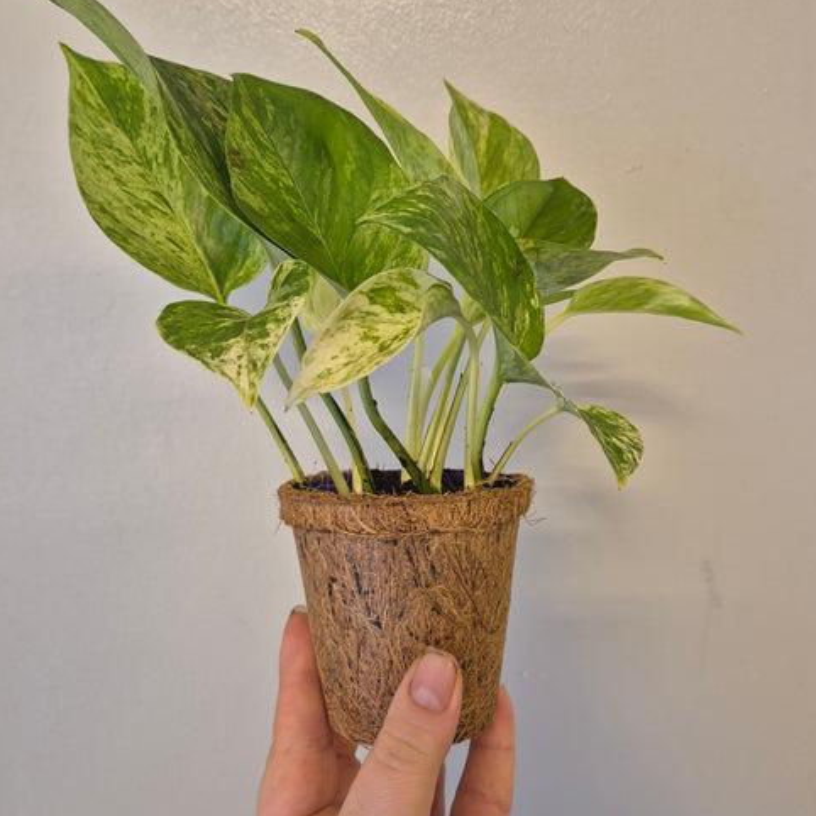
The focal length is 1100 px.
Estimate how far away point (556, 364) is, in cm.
52.4
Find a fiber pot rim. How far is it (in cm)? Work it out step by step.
Location: (403, 510)
Edge pixels: (281, 513), (529, 503)
Apparent span = sqrt((529 - 281)^2 + (513 - 503)^2) = 248 px
Actual span: about 7.9 cm
Depth = focal length * actual span / apparent span = 1100 * 7.9 / 248 = 35.0 cm
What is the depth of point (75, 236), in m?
0.519
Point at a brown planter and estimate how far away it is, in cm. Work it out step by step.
Location: (407, 589)
Edge pixels: (349, 738), (444, 495)
Apparent span = sqrt((444 - 349)^2 + (738 - 495)^2) = 261 px
Actual span: about 8.6 cm
Depth = focal length * actual span / apparent span = 1100 * 8.6 / 261 = 36.2 cm
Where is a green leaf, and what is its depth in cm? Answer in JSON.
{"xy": [171, 97], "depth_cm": 32.2}
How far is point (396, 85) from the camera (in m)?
0.516
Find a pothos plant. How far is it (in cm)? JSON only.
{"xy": [344, 249], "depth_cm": 34.7}
